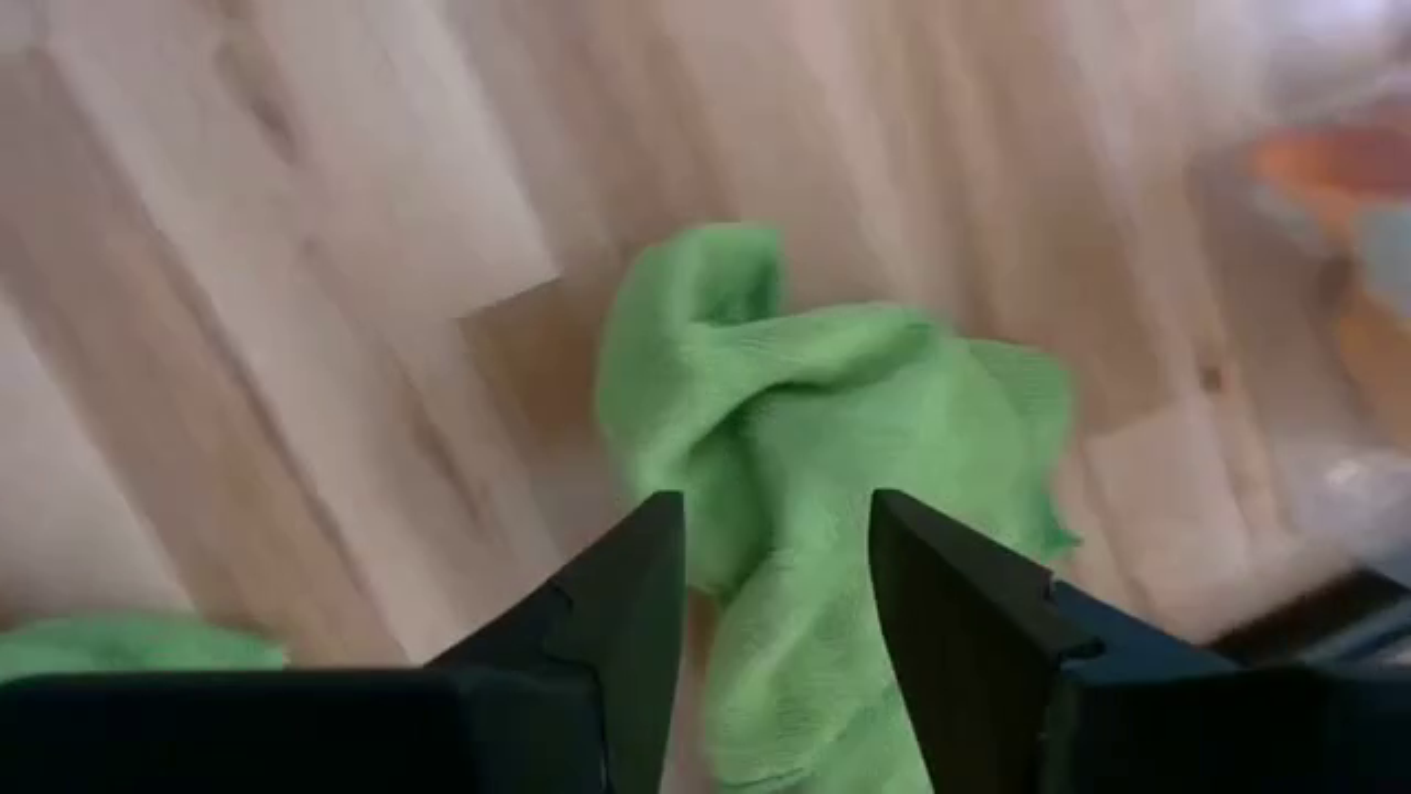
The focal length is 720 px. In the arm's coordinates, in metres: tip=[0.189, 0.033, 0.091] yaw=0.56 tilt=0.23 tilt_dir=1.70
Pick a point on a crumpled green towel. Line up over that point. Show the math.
Crumpled green towel: pixel (816, 431)
Spot straight below the gripper: (742, 443)
Gap right in the image ≈ 0.017 m
Gap up in the image ≈ 0.002 m
Image right, in the arm's axes = (cos(yaw), sin(yaw)) = (cos(0.56), sin(0.56)) = (0.847, 0.531)
Image up, in the arm's axes = (-sin(yaw), cos(yaw)) = (-0.531, 0.847)
Move = gap right · image right + gap up · image up = 0.017 · (0.847, 0.531) + 0.002 · (-0.531, 0.847) = (0.013, 0.011) m
Target = tip + move = (0.189, 0.033) + (0.013, 0.011) = (0.202, 0.044) m
Length of the move = √(0.013² + 0.011²) = 0.017 m
Already lined up (within 0.02 m)? 0.017 < 0.02, so yes
